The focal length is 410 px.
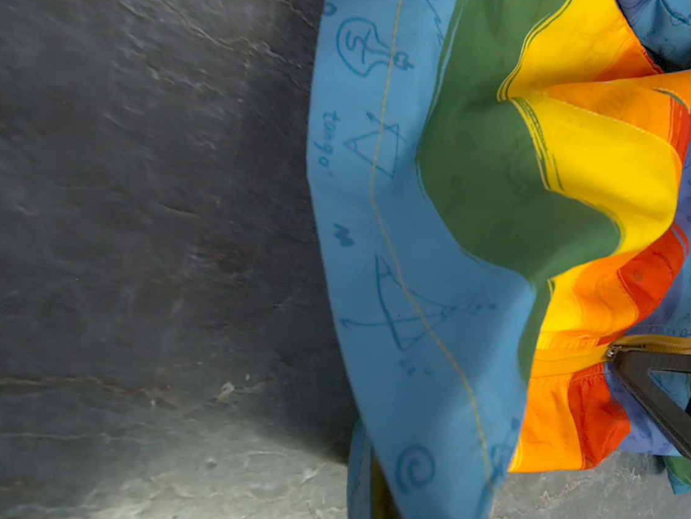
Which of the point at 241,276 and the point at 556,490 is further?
the point at 556,490

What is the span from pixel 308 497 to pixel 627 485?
0.936 ft

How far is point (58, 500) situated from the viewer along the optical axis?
12.5 centimetres

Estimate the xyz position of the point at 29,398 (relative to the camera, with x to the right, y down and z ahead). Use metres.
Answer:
(-0.077, 0.034, 0.123)

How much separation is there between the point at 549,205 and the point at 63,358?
15.1cm

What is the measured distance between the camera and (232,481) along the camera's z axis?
0.475 ft

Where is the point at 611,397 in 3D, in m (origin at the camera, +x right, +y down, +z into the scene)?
(0.161, 0.078, 0.220)

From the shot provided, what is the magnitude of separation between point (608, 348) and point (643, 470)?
0.581 ft

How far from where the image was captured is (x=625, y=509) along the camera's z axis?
0.928ft

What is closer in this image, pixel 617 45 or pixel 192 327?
pixel 192 327

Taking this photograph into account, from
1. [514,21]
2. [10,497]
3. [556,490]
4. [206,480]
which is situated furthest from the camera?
[556,490]

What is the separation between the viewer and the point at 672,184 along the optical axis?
6.08 inches

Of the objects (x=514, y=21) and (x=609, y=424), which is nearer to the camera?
(x=514, y=21)

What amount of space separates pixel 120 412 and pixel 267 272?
0.055 m

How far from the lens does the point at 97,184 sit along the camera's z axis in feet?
0.428

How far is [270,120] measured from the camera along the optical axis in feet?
0.501

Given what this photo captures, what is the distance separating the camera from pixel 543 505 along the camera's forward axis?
22.9 centimetres

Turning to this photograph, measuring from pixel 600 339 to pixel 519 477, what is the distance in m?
0.088

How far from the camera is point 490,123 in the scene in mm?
152

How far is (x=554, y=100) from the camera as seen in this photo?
159mm

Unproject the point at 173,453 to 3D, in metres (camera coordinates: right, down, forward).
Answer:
(-0.050, 0.055, 0.137)

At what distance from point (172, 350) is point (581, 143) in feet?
0.520

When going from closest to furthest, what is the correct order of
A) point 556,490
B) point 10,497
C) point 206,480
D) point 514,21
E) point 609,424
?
1. point 10,497
2. point 206,480
3. point 514,21
4. point 609,424
5. point 556,490
